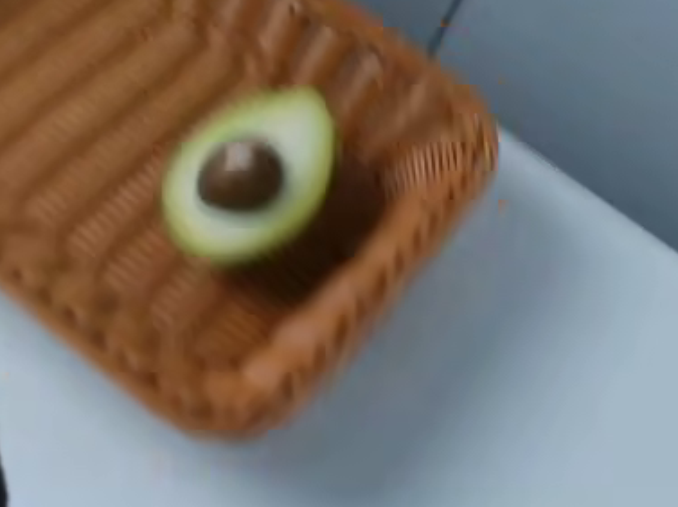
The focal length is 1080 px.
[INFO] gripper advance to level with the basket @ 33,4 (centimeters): 40.8
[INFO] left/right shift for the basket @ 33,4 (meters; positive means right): -0.170
